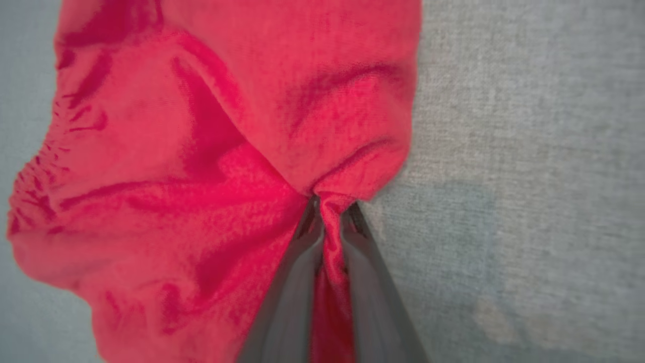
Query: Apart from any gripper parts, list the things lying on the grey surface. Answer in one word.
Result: Cloth
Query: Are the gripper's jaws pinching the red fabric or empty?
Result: The jaws are pinching the red fabric.
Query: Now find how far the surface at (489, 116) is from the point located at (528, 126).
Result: 1.2 centimetres
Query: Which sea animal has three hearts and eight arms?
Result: An octopus
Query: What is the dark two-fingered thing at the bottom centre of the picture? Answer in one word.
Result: Gripper
